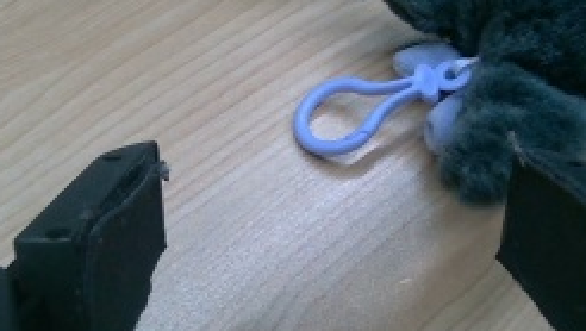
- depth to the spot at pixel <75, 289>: 6.8 cm
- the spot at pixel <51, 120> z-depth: 16.5 cm
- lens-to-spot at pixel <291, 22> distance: 18.9 cm
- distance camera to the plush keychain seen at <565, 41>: 12.1 cm
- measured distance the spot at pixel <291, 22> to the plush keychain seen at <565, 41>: 9.6 cm
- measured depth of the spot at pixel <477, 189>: 10.2 cm
